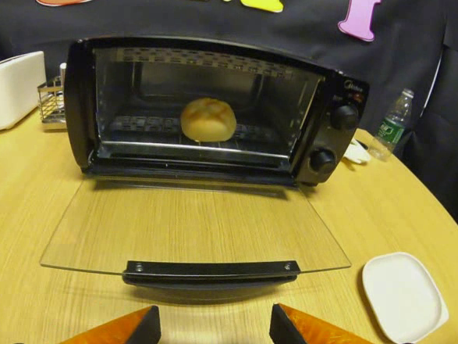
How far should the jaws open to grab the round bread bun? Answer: I'd say 6.4 cm.
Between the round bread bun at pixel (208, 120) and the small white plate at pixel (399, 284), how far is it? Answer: Just about 30.0 cm.
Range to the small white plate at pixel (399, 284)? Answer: Looks like 21.5 cm.
